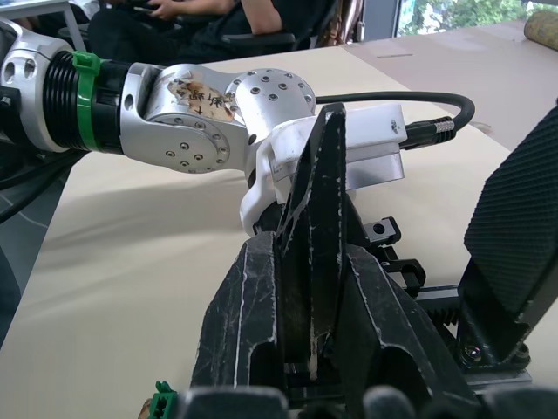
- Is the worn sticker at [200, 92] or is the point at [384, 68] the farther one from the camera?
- The point at [384, 68].
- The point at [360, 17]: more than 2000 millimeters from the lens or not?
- No.
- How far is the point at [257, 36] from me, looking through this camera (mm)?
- 1007 millimeters.
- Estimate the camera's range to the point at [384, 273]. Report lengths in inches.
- 2.9 inches.
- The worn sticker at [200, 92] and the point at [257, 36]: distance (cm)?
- 91.8 centimeters.
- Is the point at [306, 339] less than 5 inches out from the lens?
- Yes.
